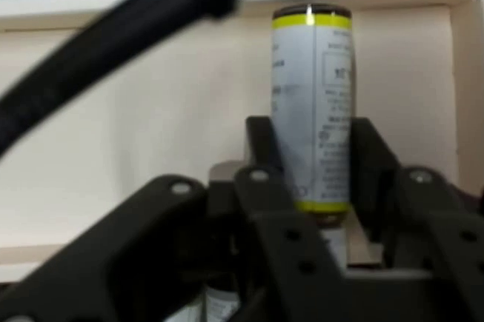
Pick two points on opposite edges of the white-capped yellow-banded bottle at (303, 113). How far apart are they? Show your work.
True span: about 2.3 cm
Opposite edges: (271, 113), (351, 114)
Span in pixels = sqrt((351 - 271)^2 + (114 - 113)^2) = 80 px
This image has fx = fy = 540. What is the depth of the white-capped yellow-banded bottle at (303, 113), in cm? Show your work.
Distance from the camera = focal length * true span / span in pixels = 540 * 2.3 / 80 = 15.5 cm
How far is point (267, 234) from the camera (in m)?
0.10
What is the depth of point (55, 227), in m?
0.20
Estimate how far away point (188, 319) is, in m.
0.18
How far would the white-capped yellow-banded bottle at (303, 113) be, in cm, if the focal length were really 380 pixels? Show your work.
Distance from the camera = focal length * true span / span in pixels = 380 * 2.3 / 80 = 10.9 cm
